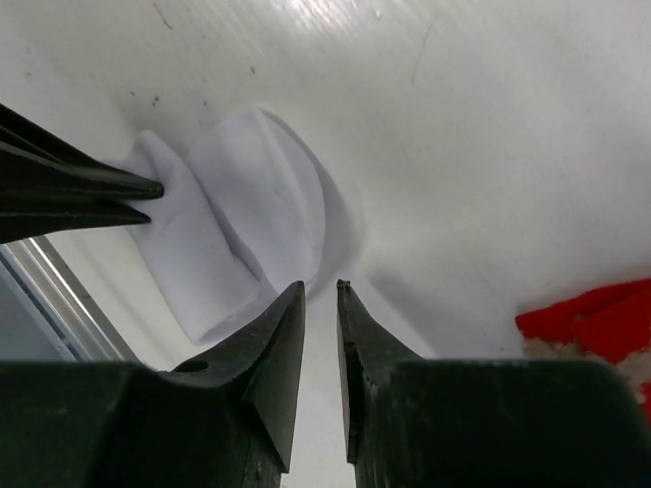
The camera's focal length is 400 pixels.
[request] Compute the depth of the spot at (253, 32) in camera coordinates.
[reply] roughly 6 inches
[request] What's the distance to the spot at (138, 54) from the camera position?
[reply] roughly 7 inches
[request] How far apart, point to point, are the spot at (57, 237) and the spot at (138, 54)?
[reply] roughly 7 inches
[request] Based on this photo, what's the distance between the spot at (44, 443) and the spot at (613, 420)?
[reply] roughly 2 inches
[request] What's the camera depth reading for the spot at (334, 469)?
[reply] roughly 9 inches
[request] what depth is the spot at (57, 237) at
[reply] roughly 12 inches
